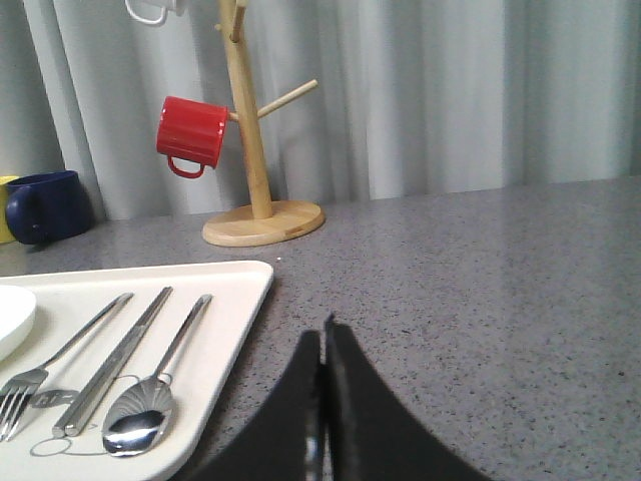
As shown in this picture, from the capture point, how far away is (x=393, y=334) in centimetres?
33.9

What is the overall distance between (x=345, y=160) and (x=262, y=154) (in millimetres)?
134

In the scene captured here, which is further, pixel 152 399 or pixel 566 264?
pixel 566 264

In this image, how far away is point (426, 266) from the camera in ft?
1.444

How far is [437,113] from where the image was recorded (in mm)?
634

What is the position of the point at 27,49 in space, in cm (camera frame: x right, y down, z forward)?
(-40.6, -25.1, 69.7)

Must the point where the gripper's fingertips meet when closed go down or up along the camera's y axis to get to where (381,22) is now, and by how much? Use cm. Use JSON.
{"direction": "up", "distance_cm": 27.6}

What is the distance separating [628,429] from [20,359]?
0.382 m

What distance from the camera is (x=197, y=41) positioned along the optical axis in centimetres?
62.2

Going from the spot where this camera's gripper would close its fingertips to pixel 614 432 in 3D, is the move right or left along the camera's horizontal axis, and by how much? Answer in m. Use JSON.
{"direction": "right", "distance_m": 0.137}

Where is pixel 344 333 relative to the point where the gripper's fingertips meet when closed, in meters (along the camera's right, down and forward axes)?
(0.003, -0.009, -0.009)

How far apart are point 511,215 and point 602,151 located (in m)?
0.185

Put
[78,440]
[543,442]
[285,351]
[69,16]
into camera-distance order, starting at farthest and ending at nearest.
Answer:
[69,16] > [285,351] > [78,440] > [543,442]

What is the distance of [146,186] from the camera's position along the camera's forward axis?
2.362 feet

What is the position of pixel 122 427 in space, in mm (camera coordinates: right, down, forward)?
(-104, 106, 266)

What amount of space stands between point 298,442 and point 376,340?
0.270 m

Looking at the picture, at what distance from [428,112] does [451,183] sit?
99 mm

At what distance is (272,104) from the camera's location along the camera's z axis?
57.1 centimetres

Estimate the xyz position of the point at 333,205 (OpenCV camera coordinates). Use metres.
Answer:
(0.021, -0.031, 0.660)

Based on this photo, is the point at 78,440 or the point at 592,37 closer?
the point at 78,440

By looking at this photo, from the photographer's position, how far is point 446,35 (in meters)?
0.602

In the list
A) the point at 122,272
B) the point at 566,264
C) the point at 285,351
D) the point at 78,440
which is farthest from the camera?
the point at 122,272

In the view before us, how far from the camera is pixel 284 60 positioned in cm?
62.0

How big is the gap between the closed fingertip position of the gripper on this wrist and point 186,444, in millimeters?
156

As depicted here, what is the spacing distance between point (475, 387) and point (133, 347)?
23.3 cm

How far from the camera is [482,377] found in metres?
0.284
